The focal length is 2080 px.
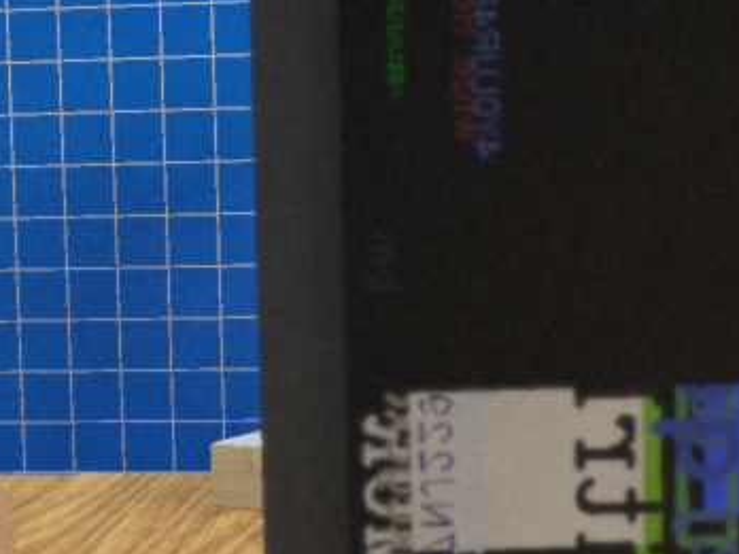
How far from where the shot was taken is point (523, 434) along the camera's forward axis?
218mm

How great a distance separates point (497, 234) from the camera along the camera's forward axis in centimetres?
21.6

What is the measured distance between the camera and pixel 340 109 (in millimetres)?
215

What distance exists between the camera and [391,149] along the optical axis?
0.215m

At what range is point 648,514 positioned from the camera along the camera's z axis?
0.219 metres

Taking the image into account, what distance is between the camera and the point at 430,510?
21.8 cm

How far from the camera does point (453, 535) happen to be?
0.715 ft
